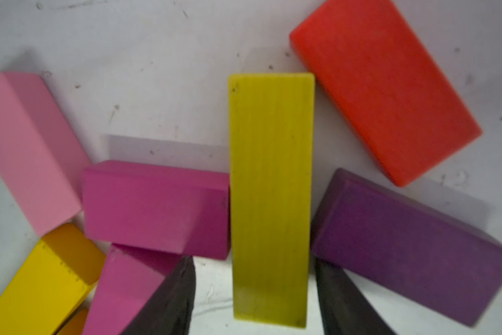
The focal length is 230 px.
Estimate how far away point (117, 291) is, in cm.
9.8
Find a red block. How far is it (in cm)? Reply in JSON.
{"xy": [383, 78], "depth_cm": 7.2}
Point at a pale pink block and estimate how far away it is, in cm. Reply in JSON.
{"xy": [23, 149], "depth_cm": 9.4}
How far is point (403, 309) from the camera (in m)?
0.096
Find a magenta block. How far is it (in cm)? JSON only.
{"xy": [150, 205], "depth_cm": 8.9}
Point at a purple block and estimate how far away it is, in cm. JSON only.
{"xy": [408, 247], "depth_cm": 7.8}
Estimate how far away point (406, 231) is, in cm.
7.8
